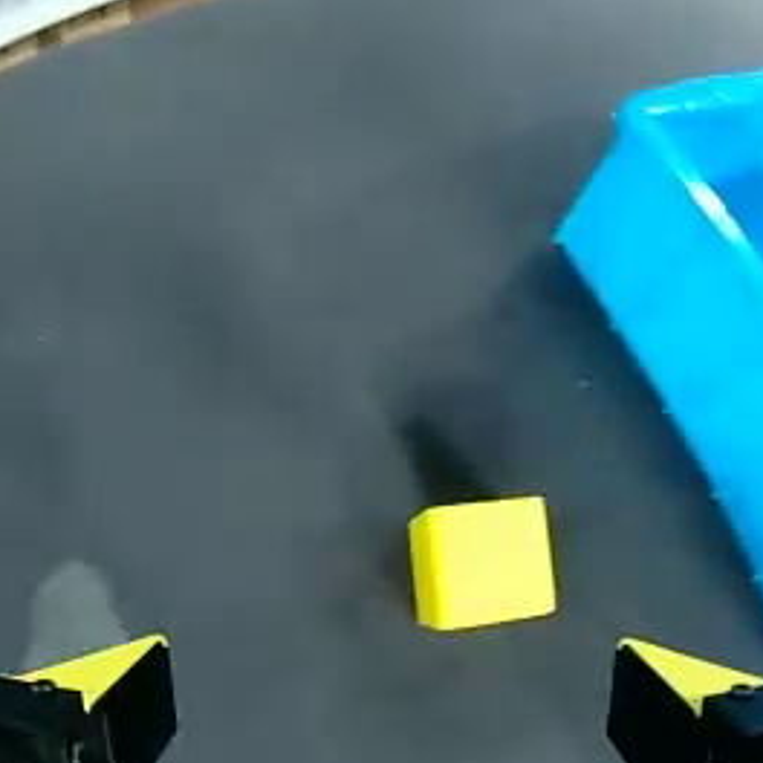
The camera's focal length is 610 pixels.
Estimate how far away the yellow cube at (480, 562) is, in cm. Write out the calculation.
Real size ≈ 3.0 cm
Edge pixels: (474, 502), (488, 623)
Size in pixels = √((488 − 474)² + (623 − 502)²) = 122 px
Depth = focal length × real size / size in pixels = 610 × 3.0 / 122 = 15.0 cm
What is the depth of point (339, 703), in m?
0.16
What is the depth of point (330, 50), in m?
0.22
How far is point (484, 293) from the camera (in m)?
0.20
